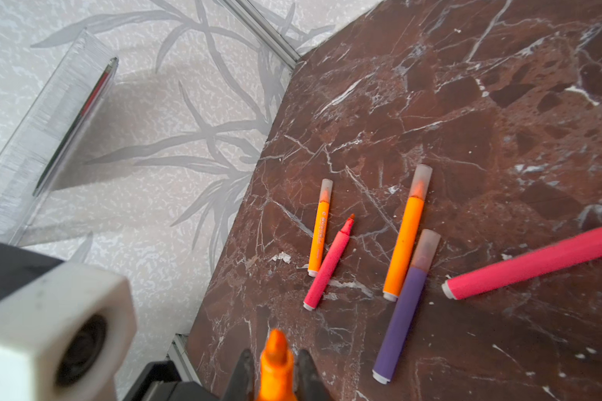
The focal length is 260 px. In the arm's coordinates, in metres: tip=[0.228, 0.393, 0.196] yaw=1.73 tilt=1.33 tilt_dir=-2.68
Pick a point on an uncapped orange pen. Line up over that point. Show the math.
Uncapped orange pen: at (273, 399)
Where the gripper would land: (268, 361)
Error right in the picture ≈ 0.018 m
Error up in the picture ≈ -0.014 m
Picture right, in the arm's axes = (cos(yaw), sin(yaw)) = (cos(1.73), sin(1.73)) = (-0.159, 0.987)
Picture up, in the arm's axes = (-sin(yaw), cos(yaw)) = (-0.987, -0.159)
Move = error right × picture right + error up × picture up = 0.018 × (-0.159, 0.987) + (-0.014) × (-0.987, -0.159) = (0.011, 0.020) m
Target = tip + move = (0.228, 0.393) + (0.011, 0.020) = (0.239, 0.413) m
Length of the move = √(0.011² + 0.020²) = 0.023 m
Lined up before the move (within 0.02 m)? 0.023 ≥ 0.02, so no
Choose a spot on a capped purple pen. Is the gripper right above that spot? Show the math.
Capped purple pen: at (405, 307)
Where the gripper would land: (268, 361)
Error right in the picture ≈ -0.017 m (measured parallel to the ground, though from here the point appears right of the landing spot)
Error up in the picture ≈ 0.067 m
Picture right, in the arm's axes = (cos(yaw), sin(yaw)) = (cos(1.73), sin(1.73)) = (-0.159, 0.987)
Picture up, in the arm's axes = (-sin(yaw), cos(yaw)) = (-0.987, -0.159)
Move = error right × picture right + error up × picture up = -0.017 × (-0.159, 0.987) + 0.067 × (-0.987, -0.159) = (-0.063, -0.027) m
Target = tip + move = (0.228, 0.393) + (-0.063, -0.027) = (0.165, 0.366) m
Length of the move = √((-0.063)² + (-0.027)²) = 0.069 m
Lined up (within 0.02 m)? 0.069 ≥ 0.02, so no
